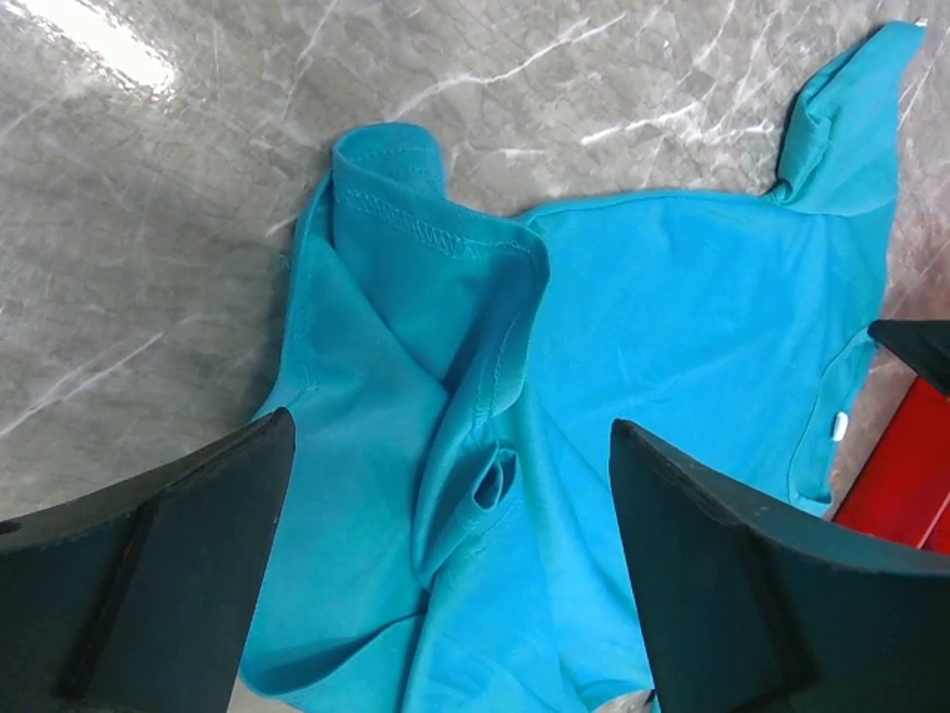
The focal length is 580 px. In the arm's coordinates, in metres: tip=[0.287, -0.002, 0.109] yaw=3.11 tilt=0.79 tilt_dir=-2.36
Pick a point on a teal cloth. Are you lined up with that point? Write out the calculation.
Teal cloth: at (466, 348)
Spot straight below the gripper: (336, 349)
Error right in the image ~ 0.048 m
Error up in the image ~ -0.004 m
Image right, in the arm's axes = (cos(yaw), sin(yaw)) = (cos(3.11), sin(3.11)) = (-1.000, 0.032)
Image up, in the arm's axes = (-sin(yaw), cos(yaw)) = (-0.032, -1.000)
Move = error right * image right + error up * image up = 0.048 * (-1.000, 0.032) + (-0.004) * (-0.032, -1.000) = (-0.048, 0.006) m
New position = tip + move = (0.287, -0.002) + (-0.048, 0.006) = (0.239, 0.004) m
Length of the move = sqrt((-0.048)**2 + 0.006**2) = 0.048 m
Lined up (within 0.02 m)? 0.048 >= 0.02, so no
